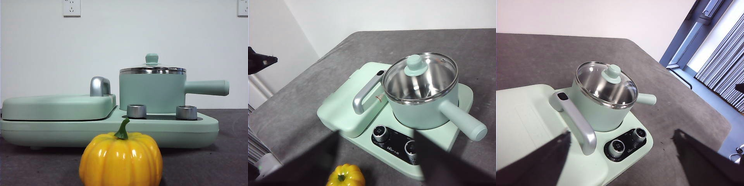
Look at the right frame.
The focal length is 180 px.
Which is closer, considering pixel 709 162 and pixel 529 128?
pixel 709 162

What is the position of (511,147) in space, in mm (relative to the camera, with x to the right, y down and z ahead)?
(-174, 84, 276)

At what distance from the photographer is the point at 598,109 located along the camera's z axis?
368 millimetres

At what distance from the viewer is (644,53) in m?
1.082

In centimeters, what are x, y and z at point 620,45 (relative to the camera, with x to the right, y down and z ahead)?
(-1.2, -27.3, 101.6)

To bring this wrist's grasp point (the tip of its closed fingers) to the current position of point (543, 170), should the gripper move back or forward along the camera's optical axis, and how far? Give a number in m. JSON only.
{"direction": "back", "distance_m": 0.035}

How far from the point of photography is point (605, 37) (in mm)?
1011

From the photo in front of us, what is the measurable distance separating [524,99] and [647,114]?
1.341 feet

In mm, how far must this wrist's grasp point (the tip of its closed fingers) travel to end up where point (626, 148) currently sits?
300

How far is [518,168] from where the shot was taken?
78mm

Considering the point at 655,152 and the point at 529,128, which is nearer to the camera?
the point at 529,128

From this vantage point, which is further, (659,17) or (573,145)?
(659,17)

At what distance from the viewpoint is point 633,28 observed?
1130mm

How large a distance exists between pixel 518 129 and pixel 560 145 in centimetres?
24.3

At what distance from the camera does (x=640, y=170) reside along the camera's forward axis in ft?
1.465

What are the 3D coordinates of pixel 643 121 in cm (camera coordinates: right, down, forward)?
(7.1, 9.7, 60.2)

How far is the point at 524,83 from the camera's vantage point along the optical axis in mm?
499

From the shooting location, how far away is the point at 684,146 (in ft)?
0.338

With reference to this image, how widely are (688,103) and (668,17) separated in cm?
78.7

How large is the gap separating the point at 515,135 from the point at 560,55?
0.451m

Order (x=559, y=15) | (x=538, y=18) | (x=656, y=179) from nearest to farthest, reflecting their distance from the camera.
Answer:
(x=656, y=179)
(x=538, y=18)
(x=559, y=15)

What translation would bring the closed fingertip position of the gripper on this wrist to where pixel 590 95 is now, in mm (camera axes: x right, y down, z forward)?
(-67, -24, 234)

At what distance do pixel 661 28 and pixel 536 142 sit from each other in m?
1.278

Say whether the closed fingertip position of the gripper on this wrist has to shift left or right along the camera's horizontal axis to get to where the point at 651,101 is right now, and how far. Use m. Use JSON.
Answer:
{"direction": "right", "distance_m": 0.079}

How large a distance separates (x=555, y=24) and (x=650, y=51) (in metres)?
0.897

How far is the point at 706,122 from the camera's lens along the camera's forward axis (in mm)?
773

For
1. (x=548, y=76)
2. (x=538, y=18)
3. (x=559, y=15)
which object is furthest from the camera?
(x=559, y=15)
